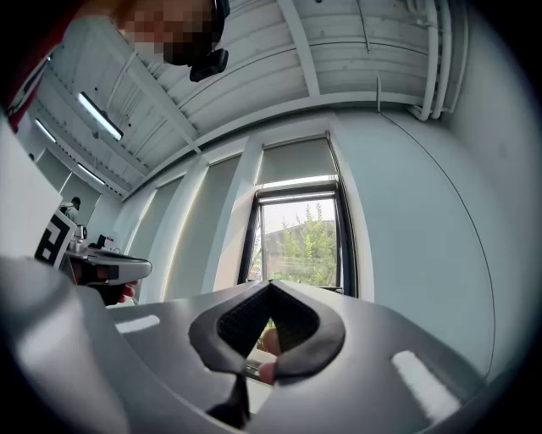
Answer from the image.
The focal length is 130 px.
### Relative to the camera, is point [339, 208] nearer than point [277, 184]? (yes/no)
yes

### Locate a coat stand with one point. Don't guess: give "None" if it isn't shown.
None

